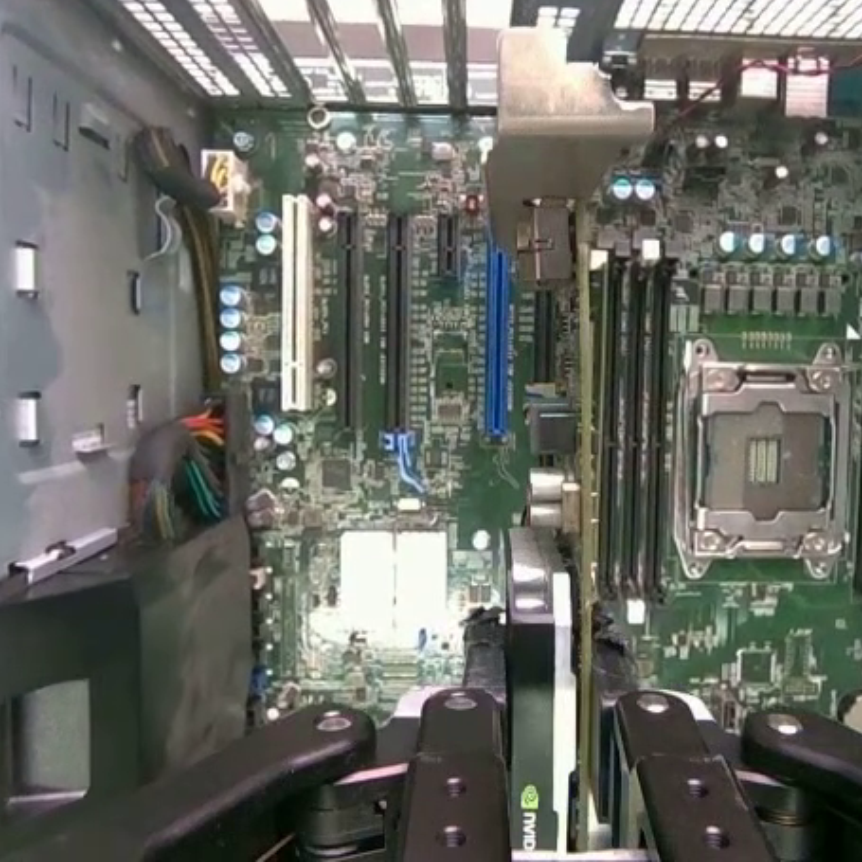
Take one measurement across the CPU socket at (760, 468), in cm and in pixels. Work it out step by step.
Real size ≈ 8.3 cm
Opposite edges: (758, 558), (764, 365)
Size in pixels = sqrt((764 - 758)^2 + (558 - 365)^2) = 193 px
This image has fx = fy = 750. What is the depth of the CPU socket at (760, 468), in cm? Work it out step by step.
Distance = focal length * real size / size in pixels = 750 * 8.3 / 193 = 32.3 cm
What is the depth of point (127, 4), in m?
0.217
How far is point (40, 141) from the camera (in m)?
0.196
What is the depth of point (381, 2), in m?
0.219
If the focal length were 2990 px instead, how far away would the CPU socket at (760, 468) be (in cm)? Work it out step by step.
Distance = focal length * real size / size in pixels = 2990 * 8.3 / 193 = 128.6 cm
